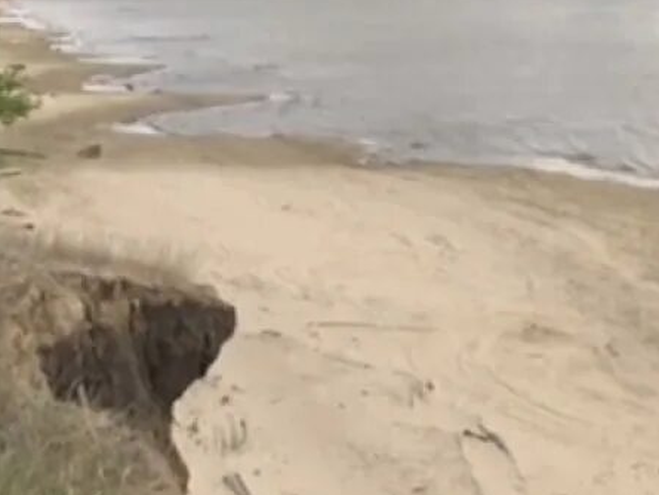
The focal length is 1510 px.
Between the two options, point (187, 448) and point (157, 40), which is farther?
point (157, 40)

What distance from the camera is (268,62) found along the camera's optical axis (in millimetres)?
61055

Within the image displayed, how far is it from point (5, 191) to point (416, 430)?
1207 centimetres

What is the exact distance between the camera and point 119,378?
9.23m

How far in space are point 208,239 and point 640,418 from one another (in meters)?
7.88

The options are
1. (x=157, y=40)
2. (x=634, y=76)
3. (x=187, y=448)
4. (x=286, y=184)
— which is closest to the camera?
(x=187, y=448)

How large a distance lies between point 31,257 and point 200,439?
2733 millimetres

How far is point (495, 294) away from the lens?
1828 centimetres

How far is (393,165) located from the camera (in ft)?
102

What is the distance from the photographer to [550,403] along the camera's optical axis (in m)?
14.0

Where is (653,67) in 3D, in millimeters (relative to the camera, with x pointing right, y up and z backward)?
(12312, 6839, -57485)

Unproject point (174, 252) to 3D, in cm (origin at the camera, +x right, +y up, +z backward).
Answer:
(-181, -6, -1751)

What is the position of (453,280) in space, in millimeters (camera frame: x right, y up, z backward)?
(1545, -412, -18828)

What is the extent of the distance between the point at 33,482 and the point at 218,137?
29.3m

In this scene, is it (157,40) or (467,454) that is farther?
(157,40)

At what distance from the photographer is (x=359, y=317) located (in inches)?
649

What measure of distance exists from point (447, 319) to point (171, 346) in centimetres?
709

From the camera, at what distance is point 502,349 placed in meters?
15.8

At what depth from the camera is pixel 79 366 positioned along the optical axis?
857cm

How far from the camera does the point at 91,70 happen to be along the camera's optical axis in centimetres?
5319

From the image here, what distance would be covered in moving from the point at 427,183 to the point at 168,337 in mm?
17997

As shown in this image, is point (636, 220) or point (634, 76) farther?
point (634, 76)

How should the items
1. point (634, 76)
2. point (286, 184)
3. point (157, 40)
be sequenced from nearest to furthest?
point (286, 184) → point (634, 76) → point (157, 40)
